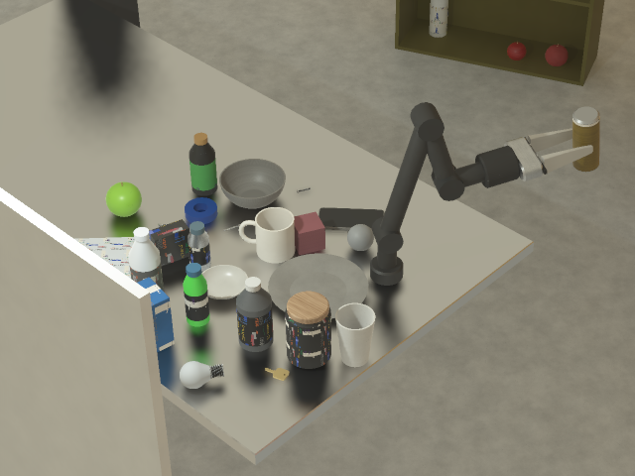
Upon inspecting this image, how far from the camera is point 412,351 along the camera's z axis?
3650 mm

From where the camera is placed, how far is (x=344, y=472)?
10.938 ft

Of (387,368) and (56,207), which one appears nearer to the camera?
(56,207)

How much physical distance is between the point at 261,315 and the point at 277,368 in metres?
0.108

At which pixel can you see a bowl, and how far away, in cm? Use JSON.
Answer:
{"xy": [224, 281], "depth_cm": 287.3}

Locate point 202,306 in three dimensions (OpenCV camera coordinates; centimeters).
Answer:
(-22.6, 13.6, 274.6)

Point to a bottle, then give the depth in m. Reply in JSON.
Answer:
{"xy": [254, 316], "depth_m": 2.657}

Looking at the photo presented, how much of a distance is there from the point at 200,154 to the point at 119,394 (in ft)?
2.915

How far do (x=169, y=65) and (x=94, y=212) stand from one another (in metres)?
0.605

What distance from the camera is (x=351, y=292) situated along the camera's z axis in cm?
283.6

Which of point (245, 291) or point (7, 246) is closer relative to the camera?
point (7, 246)

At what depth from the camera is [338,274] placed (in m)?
2.882

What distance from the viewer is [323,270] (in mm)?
2893

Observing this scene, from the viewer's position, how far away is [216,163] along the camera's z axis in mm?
3196

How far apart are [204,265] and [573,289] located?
132.8cm

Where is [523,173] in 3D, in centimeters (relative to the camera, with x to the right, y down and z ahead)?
(40.1, -12.7, 271.1)

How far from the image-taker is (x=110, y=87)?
344.4cm

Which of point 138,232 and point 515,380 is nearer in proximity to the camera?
point 138,232

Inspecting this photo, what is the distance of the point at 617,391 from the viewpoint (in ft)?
11.581
